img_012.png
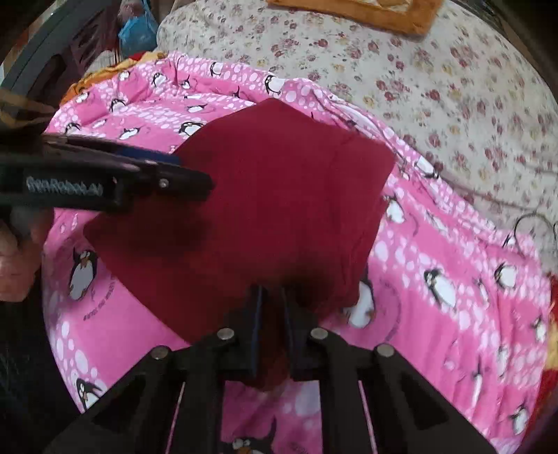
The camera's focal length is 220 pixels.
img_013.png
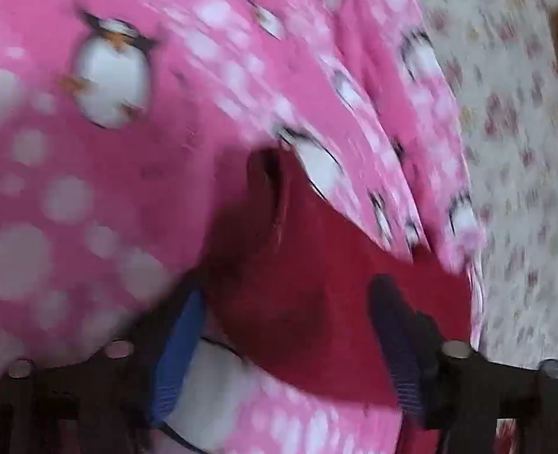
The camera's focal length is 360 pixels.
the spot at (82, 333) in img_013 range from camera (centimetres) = 7.8
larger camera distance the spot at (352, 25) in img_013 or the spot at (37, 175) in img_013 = spot at (352, 25) in img_013
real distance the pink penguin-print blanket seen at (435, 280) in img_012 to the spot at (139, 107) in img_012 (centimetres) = 61.1
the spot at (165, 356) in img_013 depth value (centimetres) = 7.8
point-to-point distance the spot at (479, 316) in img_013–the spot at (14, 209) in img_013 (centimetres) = 56.6
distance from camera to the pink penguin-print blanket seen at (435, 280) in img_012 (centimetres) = 16.4
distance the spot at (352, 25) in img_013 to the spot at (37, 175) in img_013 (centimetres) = 30.5
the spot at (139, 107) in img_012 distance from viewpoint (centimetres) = 35.7
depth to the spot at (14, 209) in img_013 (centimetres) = 6.7
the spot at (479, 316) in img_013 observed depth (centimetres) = 47.1
